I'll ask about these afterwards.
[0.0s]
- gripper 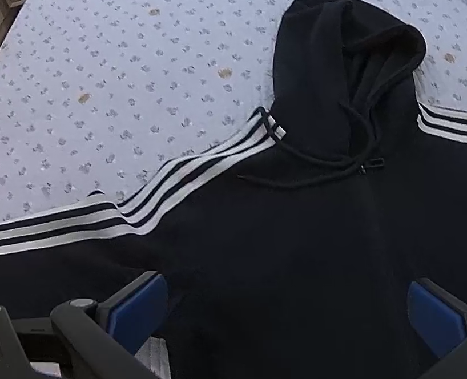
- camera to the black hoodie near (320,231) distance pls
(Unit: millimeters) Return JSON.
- {"estimate_mm": 468}
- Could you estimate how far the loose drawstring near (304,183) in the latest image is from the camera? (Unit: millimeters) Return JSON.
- {"estimate_mm": 497}
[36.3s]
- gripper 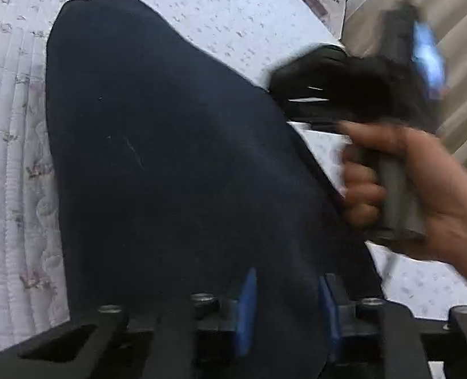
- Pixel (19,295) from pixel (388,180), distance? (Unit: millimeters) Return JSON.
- {"estimate_mm": 230}
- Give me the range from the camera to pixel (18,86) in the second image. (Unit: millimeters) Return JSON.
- {"estimate_mm": 256}
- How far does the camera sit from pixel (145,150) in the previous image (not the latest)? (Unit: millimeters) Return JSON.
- {"estimate_mm": 567}
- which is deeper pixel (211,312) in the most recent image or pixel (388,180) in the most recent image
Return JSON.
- {"estimate": "pixel (388,180) in the most recent image"}
